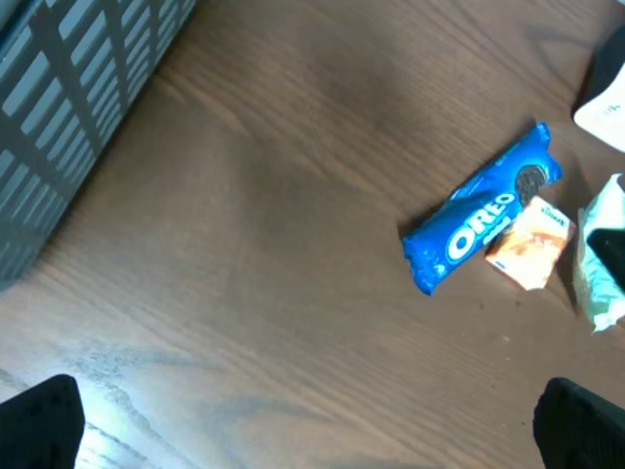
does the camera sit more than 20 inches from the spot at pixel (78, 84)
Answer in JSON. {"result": false}
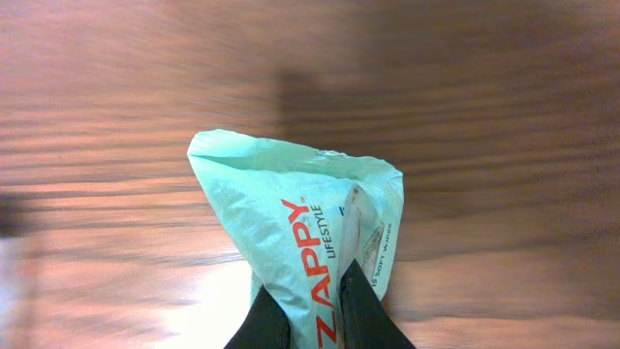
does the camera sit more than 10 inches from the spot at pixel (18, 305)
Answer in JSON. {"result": false}
